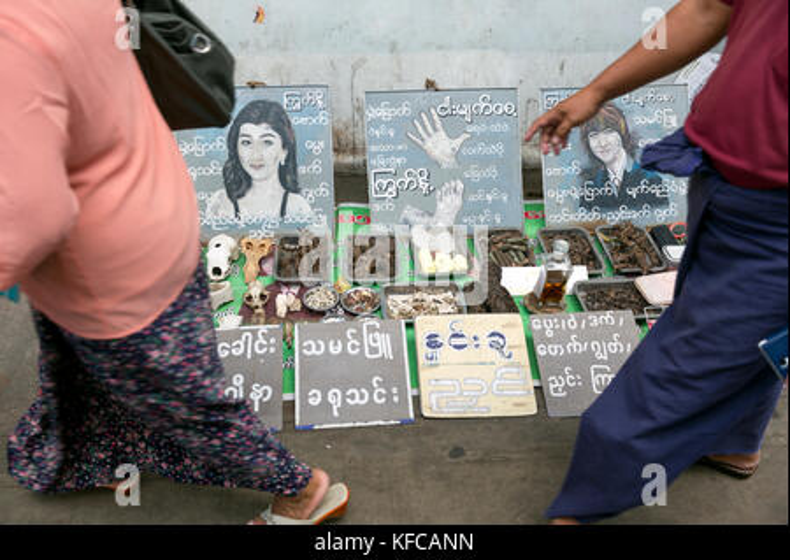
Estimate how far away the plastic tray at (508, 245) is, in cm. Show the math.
Opposite edges: (487, 250), (533, 250)
Physical size ≈ 26.0 cm
Size in the image = 533 − 487 = 46 px
Focal length ≈ 630 px
Distance from the camera = focal length × physical size / size in the image = 630 × 26.0 / 46 = 356.1 cm
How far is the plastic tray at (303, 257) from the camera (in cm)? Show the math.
Opposite edges: (274, 257), (333, 257)
Physical size ≈ 30.6 cm
Size in the image = 333 − 274 = 59 px
Distance from the camera = focal length × physical size / size in the image = 630 × 30.6 / 59 = 326.7 cm
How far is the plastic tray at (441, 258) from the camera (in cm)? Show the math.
Opposite edges: (414, 260), (471, 260)
Physical size ≈ 30.2 cm
Size in the image = 471 − 414 = 57 px
Distance from the camera = focal length × physical size / size in the image = 630 × 30.2 / 57 = 333.8 cm
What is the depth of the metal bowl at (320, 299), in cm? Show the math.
Opposite edges: (301, 299), (338, 299)
Physical size ≈ 18.9 cm
Size in the image = 338 − 301 = 37 px
Distance from the camera = focal length × physical size / size in the image = 630 × 18.9 / 37 = 321.8 cm
